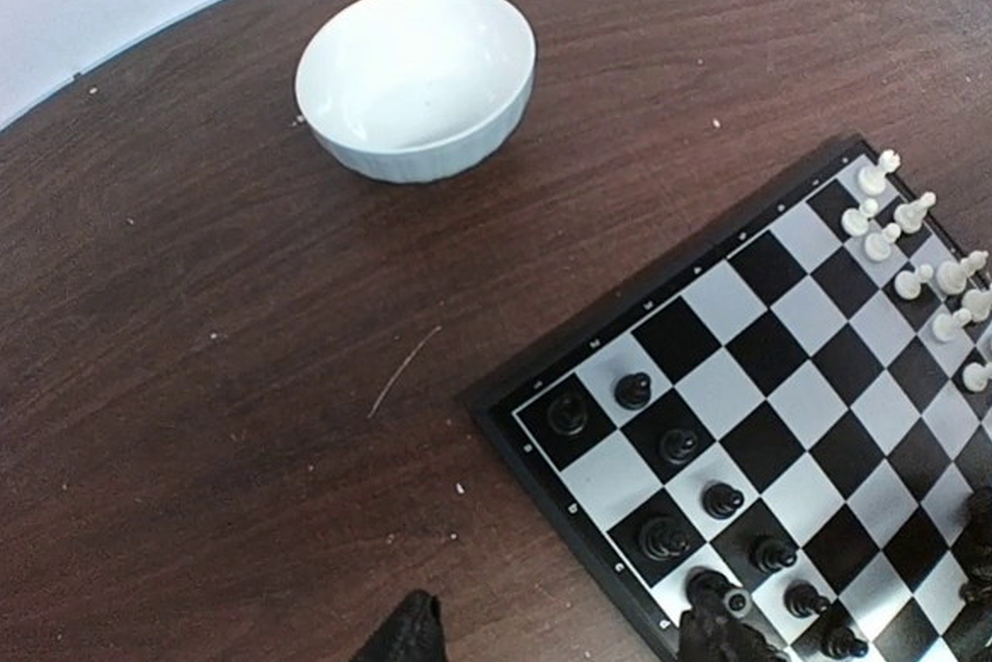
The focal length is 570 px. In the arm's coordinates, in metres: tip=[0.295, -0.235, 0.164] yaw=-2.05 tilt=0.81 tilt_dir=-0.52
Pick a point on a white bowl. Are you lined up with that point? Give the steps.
White bowl: pixel (414, 82)
Going straight down, the gripper lands at: (547, 578)
Gap right in the picture ≈ -0.080 m
Gap up in the picture ≈ 0.254 m
Picture right, in the arm's axes = (cos(yaw), sin(yaw)) = (cos(-2.05), sin(-2.05)) = (-0.461, -0.887)
Picture up, in the arm's axes = (-sin(yaw), cos(yaw)) = (0.887, -0.461)
Move = gap right × picture right + gap up × picture up = -0.080 × (-0.461, -0.887) + 0.254 × (0.887, -0.461) = (0.262, -0.046) m
Target = tip + move = (0.295, -0.235) + (0.262, -0.046) = (0.557, -0.281) m
Length of the move = √(0.262² + (-0.046)²) = 0.266 m
Lined up (within 0.02 m)? 0.266 ≥ 0.02, so no
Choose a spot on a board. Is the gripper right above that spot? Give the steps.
Board: pixel (826, 405)
Going straight down, the gripper lands at: (547, 578)
Gap right in the picture ≈ 0.131 m
Gap up in the picture ≈ 0.074 m
Picture right, in the arm's axes = (cos(yaw), sin(yaw)) = (cos(-2.05), sin(-2.05)) = (-0.461, -0.887)
Picture up, in the arm's axes = (-sin(yaw), cos(yaw)) = (0.887, -0.461)
Move = gap right × picture right + gap up × picture up = 0.131 × (-0.461, -0.887) + 0.074 × (0.887, -0.461) = (0.005, -0.150) m
Target = tip + move = (0.295, -0.235) + (0.005, -0.150) = (0.300, -0.385) m
Length of the move = √(0.005² + (-0.150)²) = 0.150 m
Lined up (within 0.02 m)? 0.150 ≥ 0.02, so no
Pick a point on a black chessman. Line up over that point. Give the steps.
Black chessman: pixel (773, 553)
Going straight down, the gripper lands at: (547, 578)
Gap right in the picture ≈ 0.096 m
Gap up in the picture ≈ 0.007 m
Picture right, in the arm's axes = (cos(yaw), sin(yaw)) = (cos(-2.05), sin(-2.05)) = (-0.461, -0.887)
Picture up, in the arm's axes = (-sin(yaw), cos(yaw)) = (0.887, -0.461)
Move = gap right × picture right + gap up × picture up = 0.096 × (-0.461, -0.887) + 0.007 × (0.887, -0.461) = (-0.038, -0.088) m
Target = tip + move = (0.295, -0.235) + (-0.038, -0.088) = (0.257, -0.323) m
Length of the move = √((-0.038)² + (-0.088)²) = 0.096 m
Lined up before the move (within 0.02 m)? 0.096 ≥ 0.02, so no
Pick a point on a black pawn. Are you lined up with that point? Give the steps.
Black pawn: pixel (633, 388)
Going straight down, the gripper lands at: (547, 578)
Gap right in the picture ≈ 0.036 m
Gap up in the picture ≈ 0.081 m
Picture right, in the arm's axes = (cos(yaw), sin(yaw)) = (cos(-2.05), sin(-2.05)) = (-0.461, -0.887)
Picture up, in the arm's axes = (-sin(yaw), cos(yaw)) = (0.887, -0.461)
Move = gap right × picture right + gap up × picture up = 0.036 × (-0.461, -0.887) + 0.081 × (0.887, -0.461) = (0.055, -0.069) m
Target = tip + move = (0.295, -0.235) + (0.055, -0.069) = (0.350, -0.304) m
Length of the move = √(0.055² + (-0.069)²) = 0.088 m
Lined up (within 0.02 m)? 0.088 ≥ 0.02, so no
